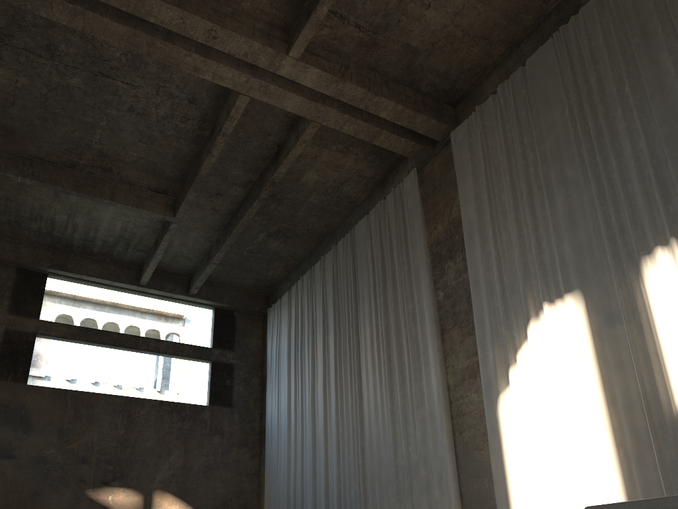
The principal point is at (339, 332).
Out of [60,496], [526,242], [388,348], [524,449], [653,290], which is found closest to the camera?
[653,290]

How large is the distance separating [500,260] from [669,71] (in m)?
3.33

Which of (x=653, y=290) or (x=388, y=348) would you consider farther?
(x=388, y=348)

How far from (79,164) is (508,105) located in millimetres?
8956

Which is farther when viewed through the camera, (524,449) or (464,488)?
(464,488)

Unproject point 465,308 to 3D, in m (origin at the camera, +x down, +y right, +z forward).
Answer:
(-0.43, 2.20, 10.13)

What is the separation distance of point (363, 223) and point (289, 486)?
6.73 metres

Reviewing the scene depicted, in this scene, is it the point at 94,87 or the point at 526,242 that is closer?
the point at 526,242

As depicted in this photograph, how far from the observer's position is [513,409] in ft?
27.7

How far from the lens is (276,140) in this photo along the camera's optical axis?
478 inches

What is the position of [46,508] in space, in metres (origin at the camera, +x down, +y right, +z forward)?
(4.16, -6.94, 13.81)

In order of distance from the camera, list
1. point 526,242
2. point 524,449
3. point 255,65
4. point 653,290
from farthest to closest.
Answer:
point 255,65, point 526,242, point 524,449, point 653,290

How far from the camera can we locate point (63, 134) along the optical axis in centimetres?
1181

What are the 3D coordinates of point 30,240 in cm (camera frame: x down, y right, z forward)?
(-245, -814, 1533)

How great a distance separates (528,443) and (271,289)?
1157 cm

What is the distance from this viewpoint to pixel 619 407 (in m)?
7.06

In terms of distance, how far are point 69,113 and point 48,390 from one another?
7011 millimetres

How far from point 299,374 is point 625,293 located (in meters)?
9.35

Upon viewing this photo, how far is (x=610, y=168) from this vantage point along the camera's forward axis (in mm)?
7807

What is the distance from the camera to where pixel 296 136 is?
37.9ft

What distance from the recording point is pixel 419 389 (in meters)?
10.6

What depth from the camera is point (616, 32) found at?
26.5 feet

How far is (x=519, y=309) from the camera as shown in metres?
8.82
